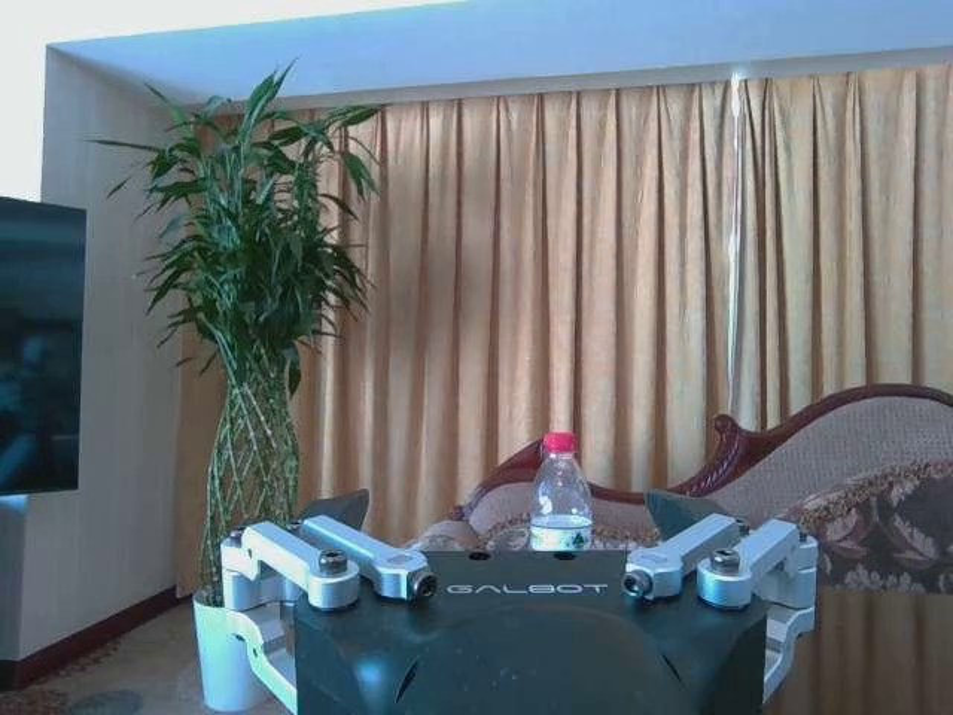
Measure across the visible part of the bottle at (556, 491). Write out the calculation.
Physical size: about 5.6 cm
Edges: (533, 491), (588, 491)
Size in pixels = 588 - 533 = 55 px
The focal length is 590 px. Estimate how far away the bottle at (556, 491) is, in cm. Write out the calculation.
Distance from the camera = focal length * physical size / size in pixels = 590 * 5.6 / 55 = 60.1 cm
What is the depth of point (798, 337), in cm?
238.5
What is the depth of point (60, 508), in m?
2.178
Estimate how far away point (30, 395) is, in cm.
186.8
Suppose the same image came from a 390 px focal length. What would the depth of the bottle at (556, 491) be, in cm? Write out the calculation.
Distance from the camera = focal length * physical size / size in pixels = 390 * 5.6 / 55 = 39.7 cm
